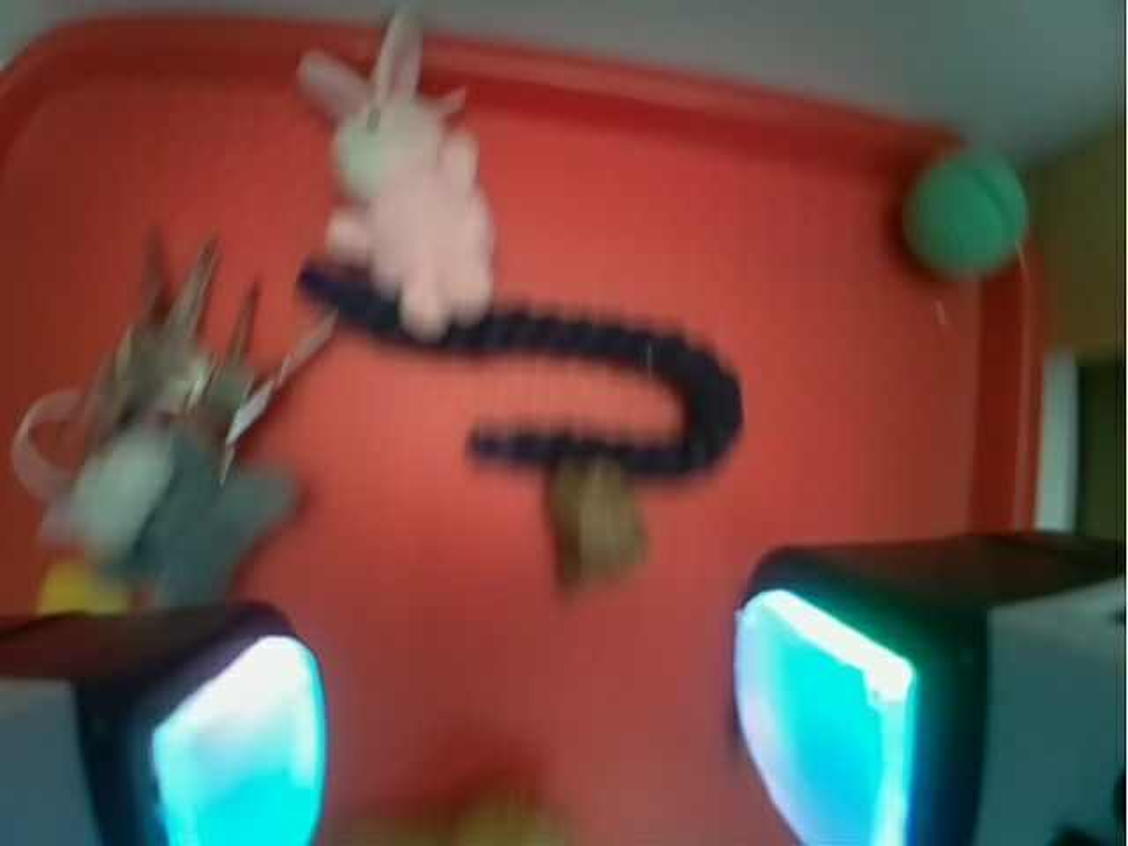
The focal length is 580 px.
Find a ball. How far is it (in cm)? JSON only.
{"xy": [968, 210], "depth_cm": 18.1}
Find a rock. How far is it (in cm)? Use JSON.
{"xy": [596, 520], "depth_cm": 16.6}
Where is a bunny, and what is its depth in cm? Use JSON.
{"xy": [409, 178], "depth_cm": 16.9}
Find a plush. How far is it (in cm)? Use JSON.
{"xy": [168, 501], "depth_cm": 15.7}
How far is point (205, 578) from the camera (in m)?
0.162
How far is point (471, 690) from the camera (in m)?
0.191
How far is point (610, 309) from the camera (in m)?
0.203
